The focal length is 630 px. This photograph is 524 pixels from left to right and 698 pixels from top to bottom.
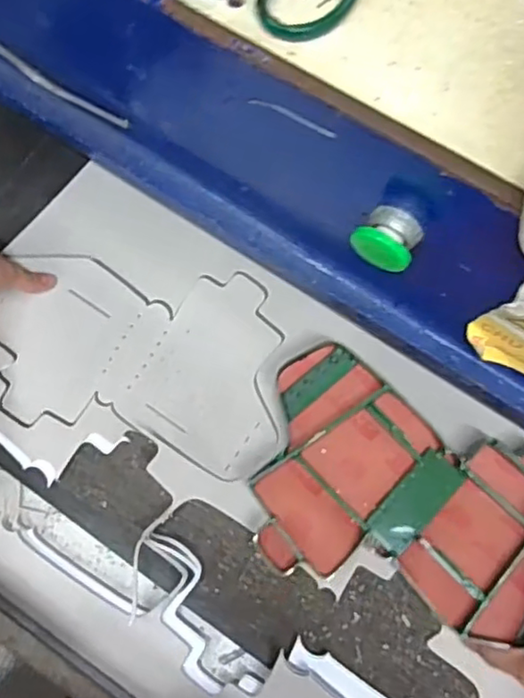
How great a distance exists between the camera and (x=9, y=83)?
539mm

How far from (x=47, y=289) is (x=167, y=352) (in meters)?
0.13

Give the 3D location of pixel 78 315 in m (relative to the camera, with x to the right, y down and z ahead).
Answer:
(-0.181, -0.033, 0.612)

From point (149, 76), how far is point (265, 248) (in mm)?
163

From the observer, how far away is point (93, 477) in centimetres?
58.9

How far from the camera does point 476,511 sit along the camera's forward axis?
562 millimetres

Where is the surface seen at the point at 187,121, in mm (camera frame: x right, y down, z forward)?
(-56, -169, 465)

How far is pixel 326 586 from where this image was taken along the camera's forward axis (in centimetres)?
56.5

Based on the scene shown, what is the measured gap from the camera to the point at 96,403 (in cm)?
59.9

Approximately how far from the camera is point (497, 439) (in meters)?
0.59

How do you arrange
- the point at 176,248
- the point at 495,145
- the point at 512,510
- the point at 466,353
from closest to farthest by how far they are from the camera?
the point at 495,145, the point at 466,353, the point at 512,510, the point at 176,248

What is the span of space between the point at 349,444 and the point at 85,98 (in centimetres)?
37.5

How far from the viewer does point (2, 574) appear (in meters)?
0.58

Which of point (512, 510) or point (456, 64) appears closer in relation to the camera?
point (456, 64)

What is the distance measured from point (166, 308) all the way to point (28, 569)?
11.16 inches

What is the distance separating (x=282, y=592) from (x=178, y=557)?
0.323 feet

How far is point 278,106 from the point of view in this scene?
0.37m

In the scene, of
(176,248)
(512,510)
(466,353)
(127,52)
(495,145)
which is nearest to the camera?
(495,145)

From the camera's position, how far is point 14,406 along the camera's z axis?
1.914 ft

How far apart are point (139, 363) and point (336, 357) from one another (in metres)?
0.19

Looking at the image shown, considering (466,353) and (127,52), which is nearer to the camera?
(127,52)

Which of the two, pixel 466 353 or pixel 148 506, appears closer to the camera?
pixel 466 353

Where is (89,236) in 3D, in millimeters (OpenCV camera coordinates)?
(-178, -116, 641)
